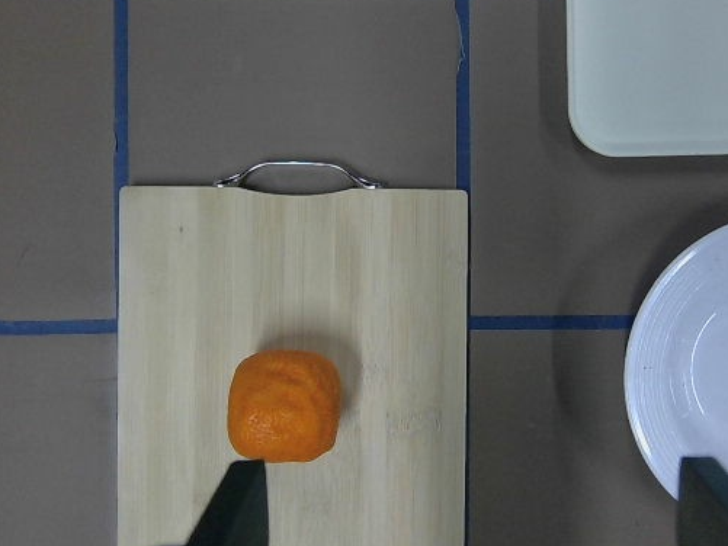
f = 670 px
### For the next grasp on the orange, shift left or shift right? Return JSON.
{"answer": "left"}

